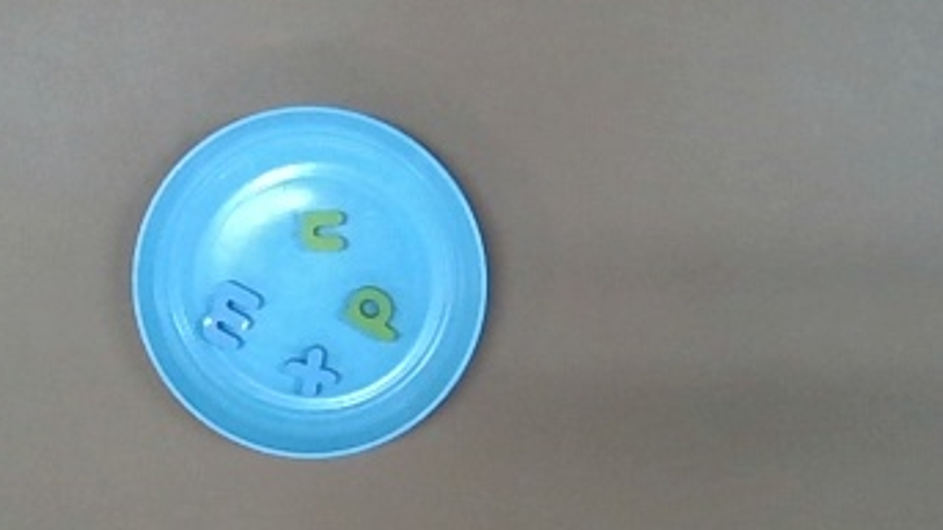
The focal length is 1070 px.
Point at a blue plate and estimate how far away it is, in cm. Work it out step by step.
Pixel: (309, 256)
Opposite edges: (133, 282), (485, 282)
Apparent span = 485 − 133 = 352 px
True span ≈ 19.9 cm
Depth = focal length × true span / apparent span = 1070 × 19.9 / 352 = 60.5 cm
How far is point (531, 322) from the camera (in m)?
0.624
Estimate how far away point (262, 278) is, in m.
0.619
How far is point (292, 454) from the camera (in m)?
0.606
